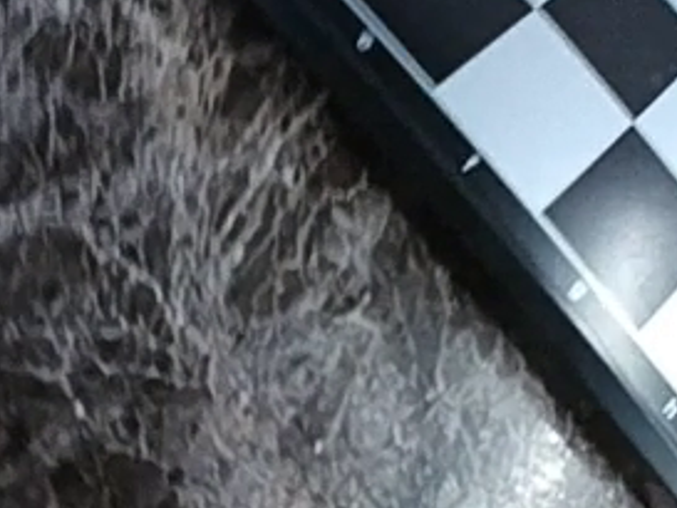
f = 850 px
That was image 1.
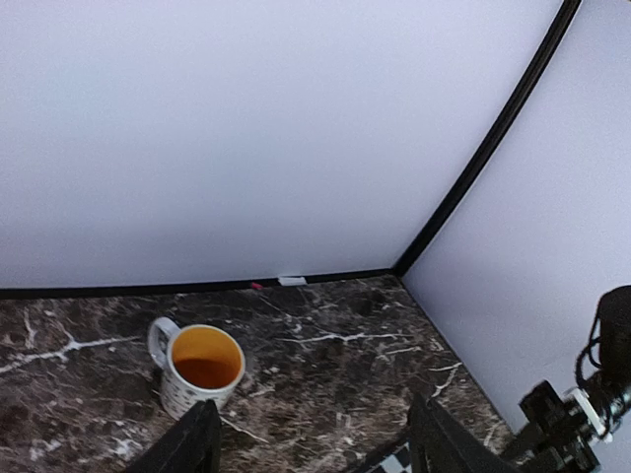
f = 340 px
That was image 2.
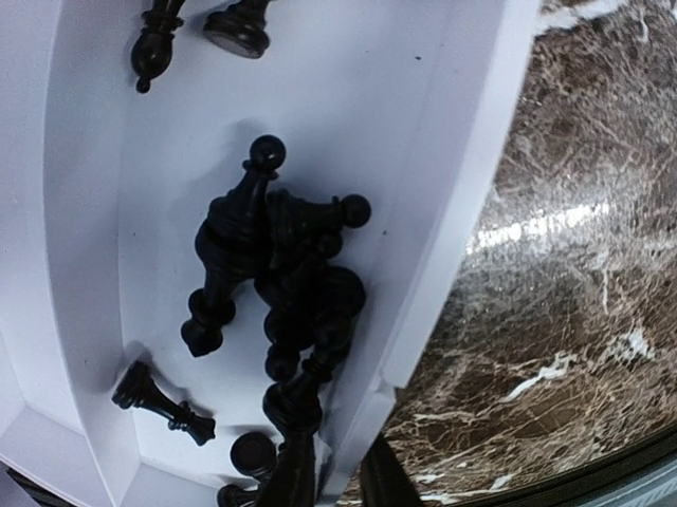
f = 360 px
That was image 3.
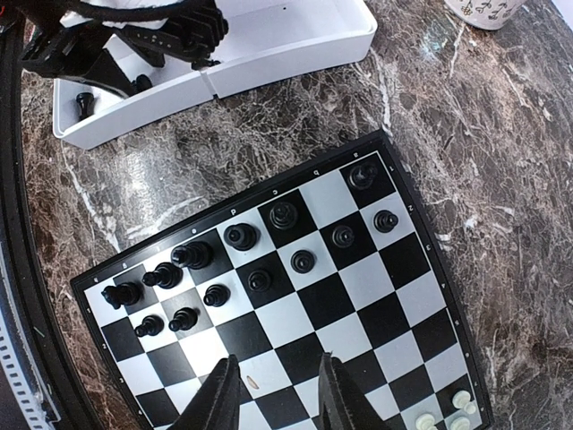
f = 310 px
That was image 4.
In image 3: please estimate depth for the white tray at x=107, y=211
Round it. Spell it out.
nine centimetres
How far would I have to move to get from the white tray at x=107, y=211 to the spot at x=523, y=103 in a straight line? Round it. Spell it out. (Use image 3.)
twelve centimetres
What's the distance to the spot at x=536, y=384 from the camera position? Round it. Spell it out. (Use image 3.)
twelve centimetres
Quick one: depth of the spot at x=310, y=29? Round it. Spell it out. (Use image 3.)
seven centimetres
